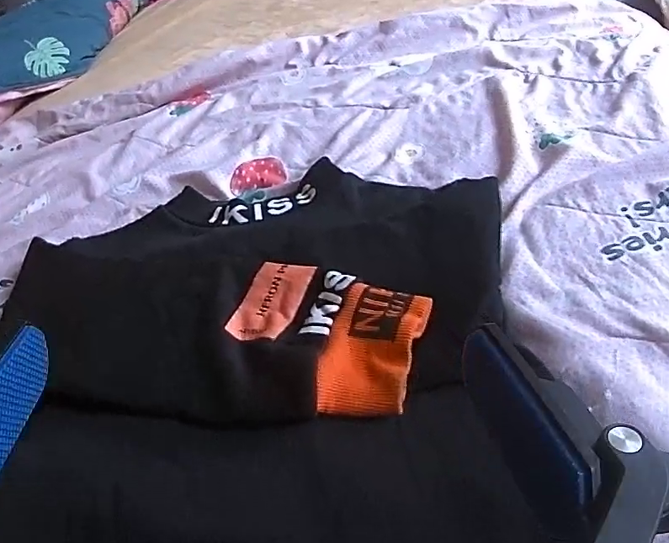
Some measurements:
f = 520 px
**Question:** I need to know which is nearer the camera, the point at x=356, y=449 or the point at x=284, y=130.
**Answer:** the point at x=356, y=449

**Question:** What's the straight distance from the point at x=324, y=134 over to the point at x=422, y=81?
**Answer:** about 141 millimeters

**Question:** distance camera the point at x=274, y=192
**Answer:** about 462 millimeters

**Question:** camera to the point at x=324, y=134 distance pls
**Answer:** about 530 millimeters

